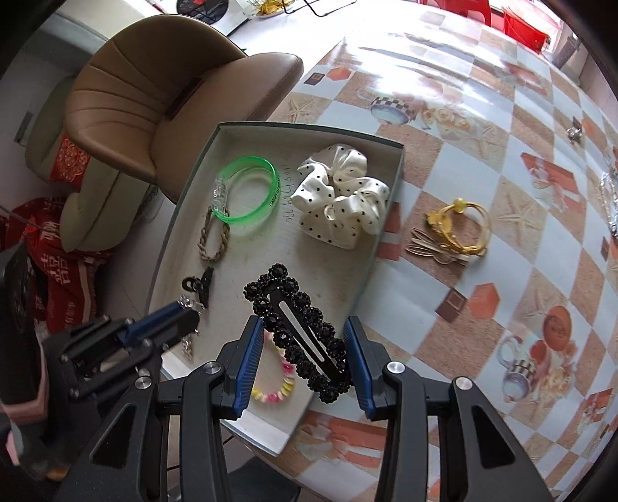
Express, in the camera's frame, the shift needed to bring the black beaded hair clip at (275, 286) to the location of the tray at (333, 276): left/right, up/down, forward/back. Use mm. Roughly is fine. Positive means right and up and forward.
[40, 1, 77]
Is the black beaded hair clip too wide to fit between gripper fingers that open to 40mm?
No
